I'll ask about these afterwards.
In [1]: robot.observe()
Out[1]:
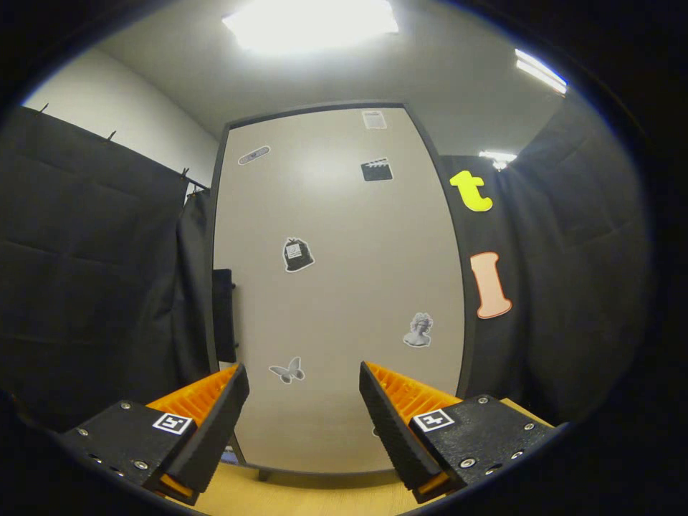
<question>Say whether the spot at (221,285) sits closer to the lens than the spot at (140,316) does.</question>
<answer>Yes.</answer>
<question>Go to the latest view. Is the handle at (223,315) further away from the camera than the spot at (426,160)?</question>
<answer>No.</answer>
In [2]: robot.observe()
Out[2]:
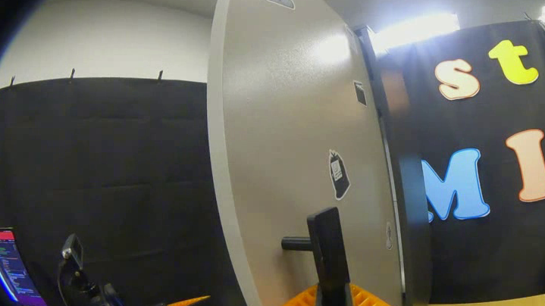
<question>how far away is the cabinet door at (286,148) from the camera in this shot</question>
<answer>The cabinet door at (286,148) sits about 0.157 m away.</answer>
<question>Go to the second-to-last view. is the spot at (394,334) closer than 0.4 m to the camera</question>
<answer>Yes.</answer>
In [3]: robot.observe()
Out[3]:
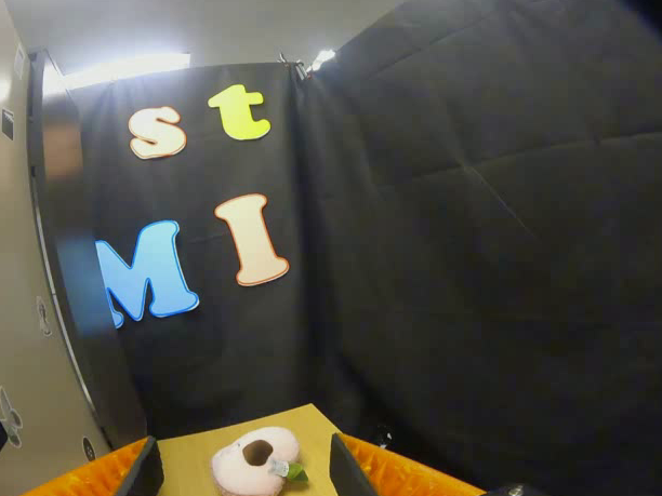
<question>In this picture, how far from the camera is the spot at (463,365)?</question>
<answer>Around 0.687 m.</answer>
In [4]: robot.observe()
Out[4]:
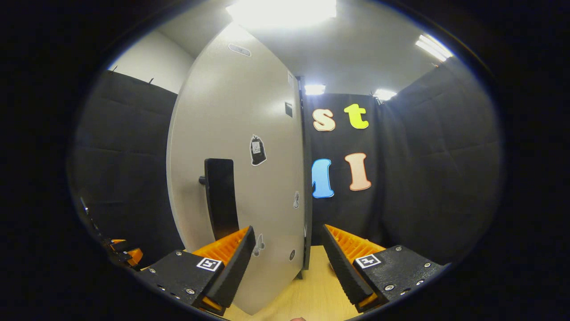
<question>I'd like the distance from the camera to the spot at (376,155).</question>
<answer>Around 0.921 m.</answer>
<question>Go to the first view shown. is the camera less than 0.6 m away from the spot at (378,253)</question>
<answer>Yes.</answer>
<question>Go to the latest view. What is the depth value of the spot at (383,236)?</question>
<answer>It's 0.711 m away.</answer>
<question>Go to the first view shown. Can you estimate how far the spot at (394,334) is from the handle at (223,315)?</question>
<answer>About 0.232 m, straight-line.</answer>
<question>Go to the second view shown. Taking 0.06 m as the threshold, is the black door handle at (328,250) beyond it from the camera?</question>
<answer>Yes.</answer>
